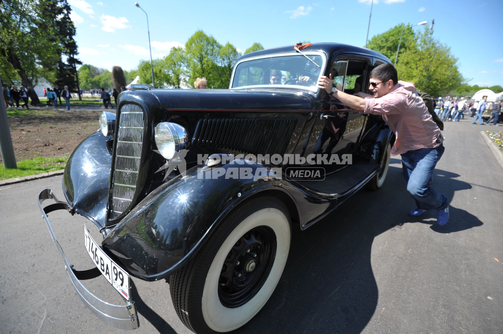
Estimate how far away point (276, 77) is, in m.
2.98
